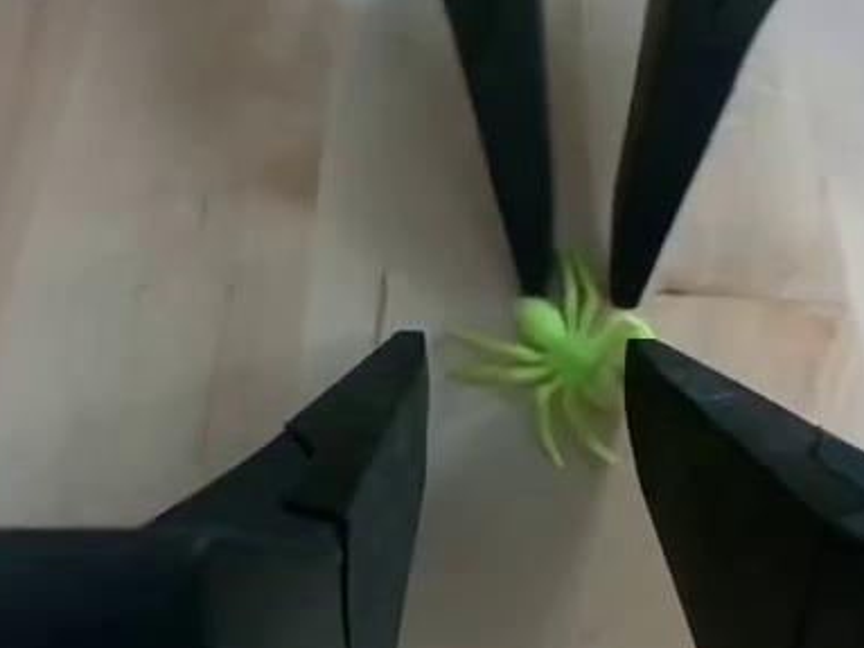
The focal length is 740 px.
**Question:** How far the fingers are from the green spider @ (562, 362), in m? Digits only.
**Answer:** 0.004

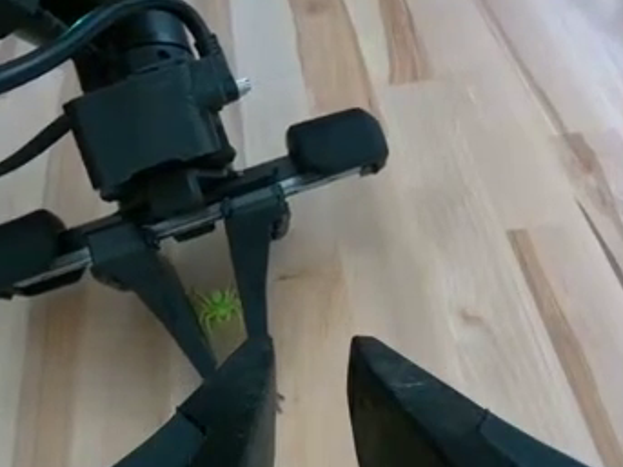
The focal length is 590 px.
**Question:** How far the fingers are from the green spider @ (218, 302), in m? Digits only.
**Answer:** 0.192

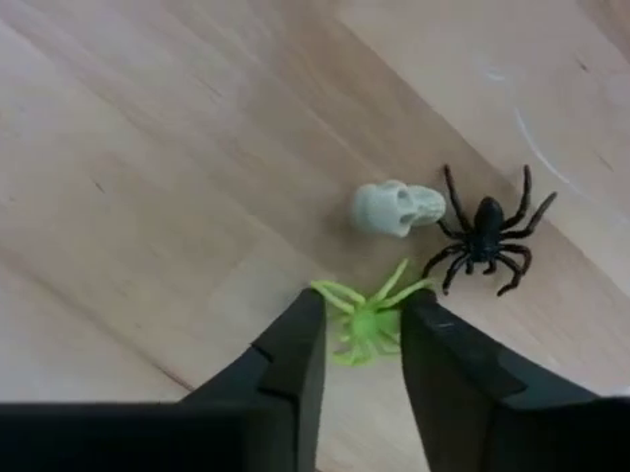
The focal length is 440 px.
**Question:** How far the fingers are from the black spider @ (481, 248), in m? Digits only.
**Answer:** 0.031

